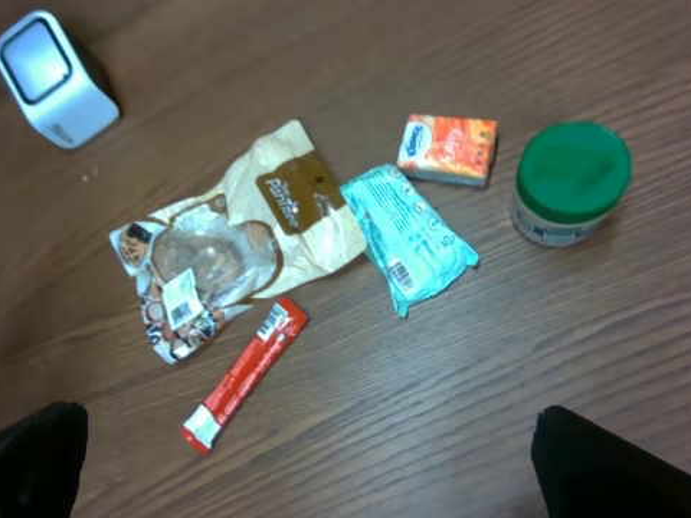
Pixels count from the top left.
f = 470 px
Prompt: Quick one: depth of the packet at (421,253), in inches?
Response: Depth: 15.0 inches.

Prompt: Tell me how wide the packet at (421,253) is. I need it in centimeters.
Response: I'd estimate 6.5 centimeters.

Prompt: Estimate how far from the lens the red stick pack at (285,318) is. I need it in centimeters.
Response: Maybe 41.9 centimeters.

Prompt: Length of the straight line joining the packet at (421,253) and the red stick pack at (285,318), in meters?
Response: Just about 0.132 meters.

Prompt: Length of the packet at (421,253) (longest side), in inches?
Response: 4.6 inches.

